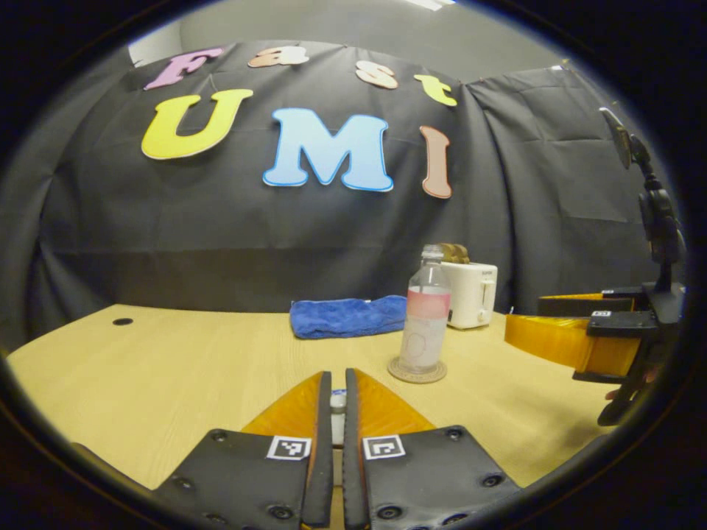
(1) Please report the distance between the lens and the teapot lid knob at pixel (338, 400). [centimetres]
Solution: 9.9 centimeters.
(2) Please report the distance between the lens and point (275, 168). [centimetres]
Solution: 59.0 centimeters.
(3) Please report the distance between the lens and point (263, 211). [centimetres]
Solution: 58.4 centimeters.
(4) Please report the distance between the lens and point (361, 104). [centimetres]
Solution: 67.8 centimeters.
